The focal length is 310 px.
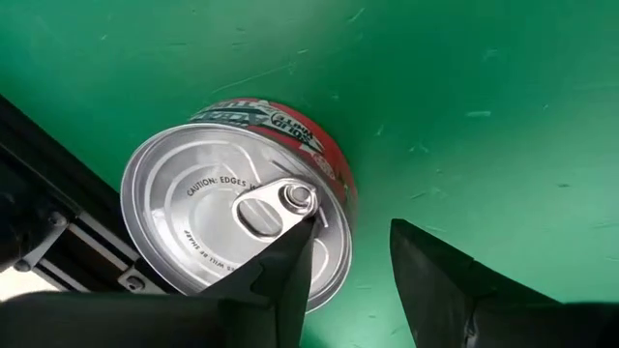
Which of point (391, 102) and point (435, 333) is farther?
point (391, 102)

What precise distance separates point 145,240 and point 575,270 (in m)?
0.174

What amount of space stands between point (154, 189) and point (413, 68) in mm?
99

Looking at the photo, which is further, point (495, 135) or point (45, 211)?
point (45, 211)

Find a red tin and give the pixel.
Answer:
[234, 228]

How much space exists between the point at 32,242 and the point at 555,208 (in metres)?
0.218

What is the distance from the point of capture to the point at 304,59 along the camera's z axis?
106mm

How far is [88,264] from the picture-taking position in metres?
0.163

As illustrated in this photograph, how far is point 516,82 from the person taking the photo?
0.320 ft

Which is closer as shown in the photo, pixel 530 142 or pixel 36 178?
pixel 530 142

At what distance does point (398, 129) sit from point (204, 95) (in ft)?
0.241

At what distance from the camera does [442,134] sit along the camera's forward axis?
0.110 m

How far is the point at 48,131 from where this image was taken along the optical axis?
0.140 metres

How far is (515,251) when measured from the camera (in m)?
0.128

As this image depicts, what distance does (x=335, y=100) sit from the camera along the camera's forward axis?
0.363ft

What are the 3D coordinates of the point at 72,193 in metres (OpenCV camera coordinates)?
(-0.112, 0.008, 0.144)

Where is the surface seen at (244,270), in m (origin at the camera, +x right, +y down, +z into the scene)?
(-0.015, 0.020, 0.068)

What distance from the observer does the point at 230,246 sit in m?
0.122
